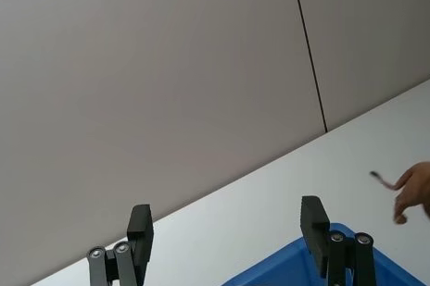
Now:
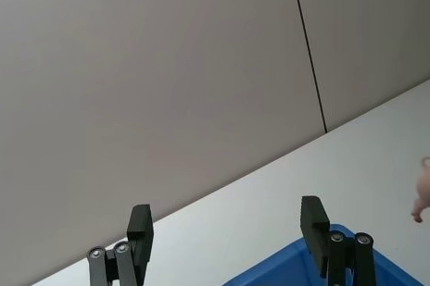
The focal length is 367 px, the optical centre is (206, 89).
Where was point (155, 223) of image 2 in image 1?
[155, 223]
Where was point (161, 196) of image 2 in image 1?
[161, 196]
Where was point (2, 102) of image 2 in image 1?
[1, 101]
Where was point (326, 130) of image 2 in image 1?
[326, 130]
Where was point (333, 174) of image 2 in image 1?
[333, 174]
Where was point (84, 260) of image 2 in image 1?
[84, 260]
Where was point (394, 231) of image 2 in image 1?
[394, 231]
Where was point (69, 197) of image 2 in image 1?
[69, 197]
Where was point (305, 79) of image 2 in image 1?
[305, 78]
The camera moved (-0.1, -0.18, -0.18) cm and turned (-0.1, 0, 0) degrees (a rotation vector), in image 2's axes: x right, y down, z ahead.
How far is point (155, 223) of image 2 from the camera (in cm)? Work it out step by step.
Same point in image 1: (155, 223)
Lens distortion: small
Without the rotation = (155, 223) rotated by (0.1, 0, 0) degrees = (155, 222)
Disparity in y = 222 - 223 = -1 px, too small to triangulate
Depth by eye ≈ 58.8 cm
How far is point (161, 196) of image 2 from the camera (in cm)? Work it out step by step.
Same point in image 1: (161, 196)
Lens distortion: small
Without the rotation = (161, 196) rotated by (0.1, 0, 0) degrees = (161, 195)
Disparity in y = 195 - 196 = -1 px, too small to triangulate
Depth by eye ≈ 59.1 cm
